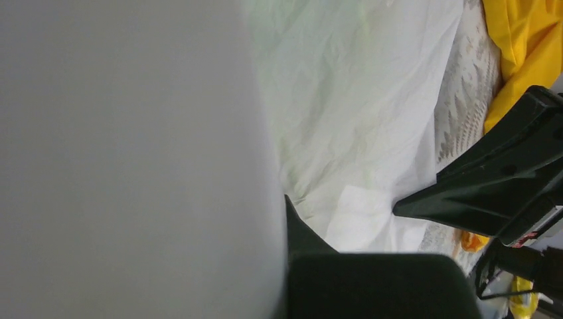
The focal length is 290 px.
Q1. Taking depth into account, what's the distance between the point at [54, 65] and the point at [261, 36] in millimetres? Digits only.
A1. 77

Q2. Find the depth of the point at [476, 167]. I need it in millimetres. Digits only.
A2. 207

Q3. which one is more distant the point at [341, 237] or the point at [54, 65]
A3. point at [341, 237]

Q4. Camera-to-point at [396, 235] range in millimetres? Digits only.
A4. 252

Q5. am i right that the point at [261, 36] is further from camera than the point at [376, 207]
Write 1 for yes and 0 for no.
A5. 0

